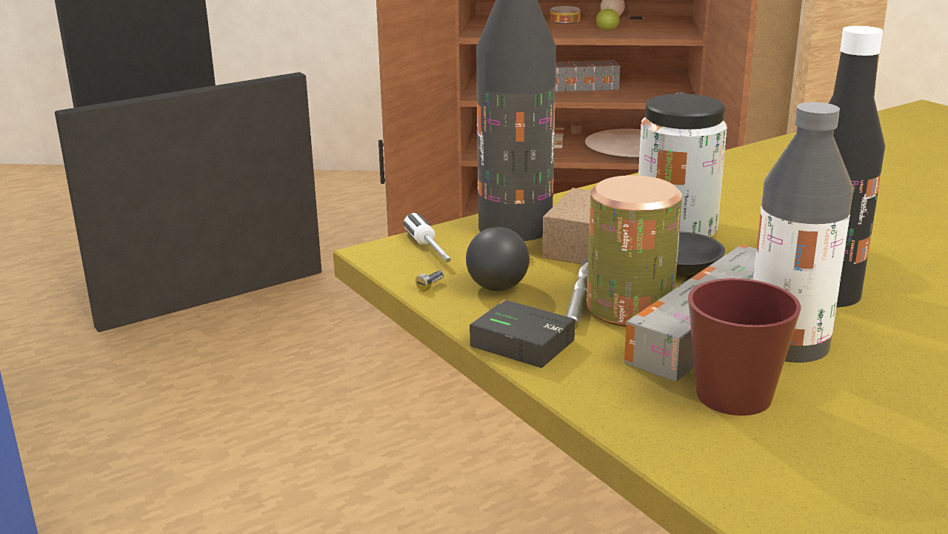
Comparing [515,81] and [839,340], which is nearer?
[839,340]

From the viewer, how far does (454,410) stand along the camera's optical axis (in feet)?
7.71

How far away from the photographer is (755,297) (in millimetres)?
764

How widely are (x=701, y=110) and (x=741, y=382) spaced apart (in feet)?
1.10

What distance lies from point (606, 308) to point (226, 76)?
3.15 m

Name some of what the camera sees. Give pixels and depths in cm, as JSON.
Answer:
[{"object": "bottle", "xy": [806, 227], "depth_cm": 76.1}, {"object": "box", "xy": [522, 333], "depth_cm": 81.2}]

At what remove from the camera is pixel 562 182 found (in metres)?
3.17

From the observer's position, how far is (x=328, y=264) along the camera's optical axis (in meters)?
3.09

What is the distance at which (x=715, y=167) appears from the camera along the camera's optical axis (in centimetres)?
98.9

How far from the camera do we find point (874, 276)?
948 millimetres

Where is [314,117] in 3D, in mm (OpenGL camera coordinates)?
(-583, 545, -3789)

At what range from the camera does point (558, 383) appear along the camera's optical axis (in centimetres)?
78.4

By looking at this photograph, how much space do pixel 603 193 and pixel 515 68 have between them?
0.18m

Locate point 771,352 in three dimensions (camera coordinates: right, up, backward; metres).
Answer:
(0.204, -0.059, -0.712)

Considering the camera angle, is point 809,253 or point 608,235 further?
point 608,235

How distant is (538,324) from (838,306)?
10.65 inches

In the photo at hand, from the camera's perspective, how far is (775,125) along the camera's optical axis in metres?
3.60

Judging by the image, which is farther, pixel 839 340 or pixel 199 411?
pixel 199 411
